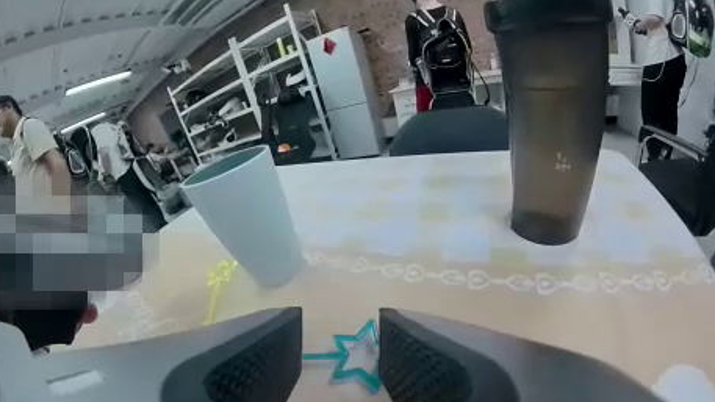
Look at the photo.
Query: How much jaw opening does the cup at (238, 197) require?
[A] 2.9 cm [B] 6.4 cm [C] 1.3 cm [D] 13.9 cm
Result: B
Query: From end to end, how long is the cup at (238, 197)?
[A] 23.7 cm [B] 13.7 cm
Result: B
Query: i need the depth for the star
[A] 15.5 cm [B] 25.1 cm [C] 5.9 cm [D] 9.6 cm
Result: A
